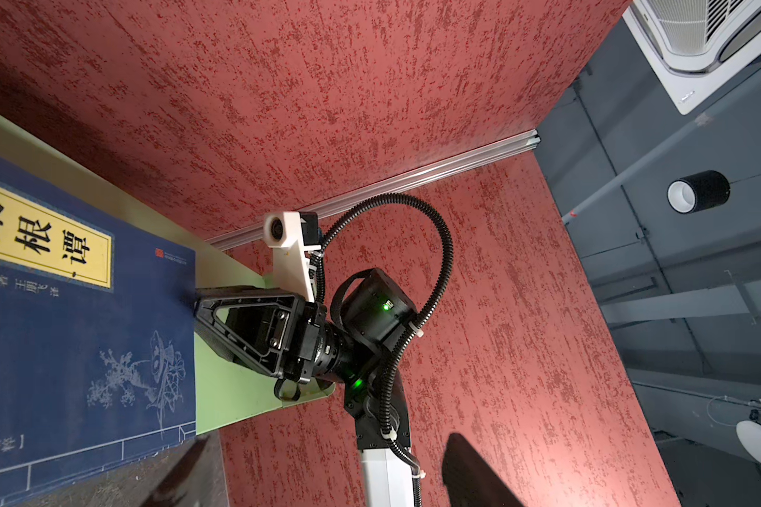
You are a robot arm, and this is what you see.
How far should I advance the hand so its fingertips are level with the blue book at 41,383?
approximately 0.047 metres
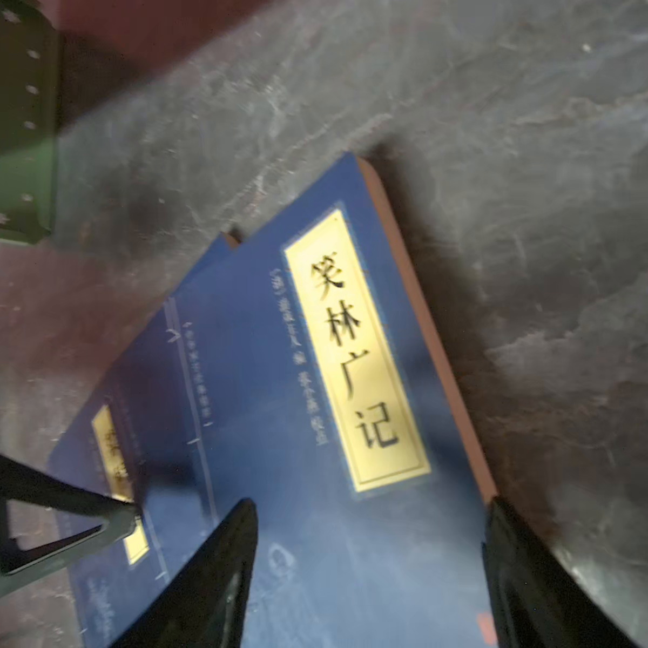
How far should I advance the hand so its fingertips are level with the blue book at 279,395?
approximately 0.057 metres
